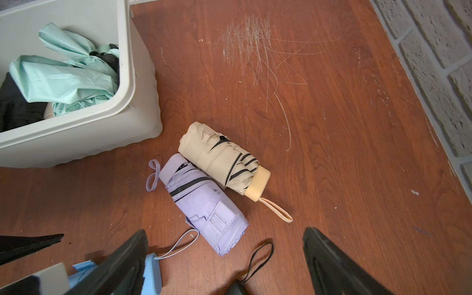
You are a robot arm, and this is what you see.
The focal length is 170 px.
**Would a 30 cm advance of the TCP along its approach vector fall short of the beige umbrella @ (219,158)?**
No.

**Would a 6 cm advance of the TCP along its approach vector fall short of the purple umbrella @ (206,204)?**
Yes.

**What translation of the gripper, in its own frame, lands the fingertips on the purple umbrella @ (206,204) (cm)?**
The gripper should go 3.5 cm to the left, 9.2 cm down and 11.8 cm forward.

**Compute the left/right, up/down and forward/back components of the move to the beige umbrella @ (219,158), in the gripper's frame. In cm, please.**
The TCP reaches the beige umbrella @ (219,158) after a tool-frame translation of 1.7 cm to the left, 4.5 cm down and 16.2 cm forward.

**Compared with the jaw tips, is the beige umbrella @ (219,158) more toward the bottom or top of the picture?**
The beige umbrella @ (219,158) is closer to the top edge than the jaw tips.

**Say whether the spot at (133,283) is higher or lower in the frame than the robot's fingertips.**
The spot at (133,283) is lower in the frame.

